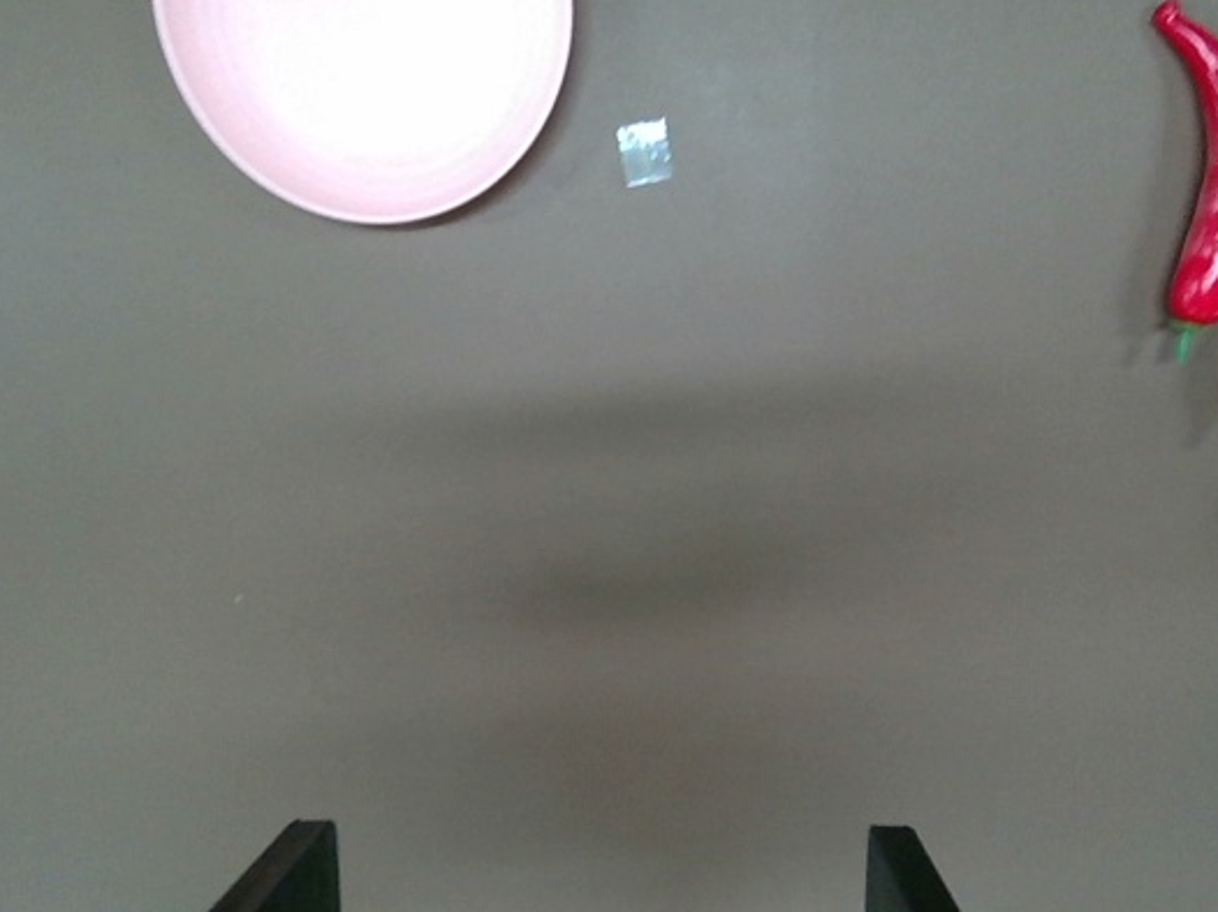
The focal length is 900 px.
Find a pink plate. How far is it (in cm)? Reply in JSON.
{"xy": [373, 75], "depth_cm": 45.1}
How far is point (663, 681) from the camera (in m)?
0.546
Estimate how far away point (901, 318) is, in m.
0.487
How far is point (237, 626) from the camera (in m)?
0.537
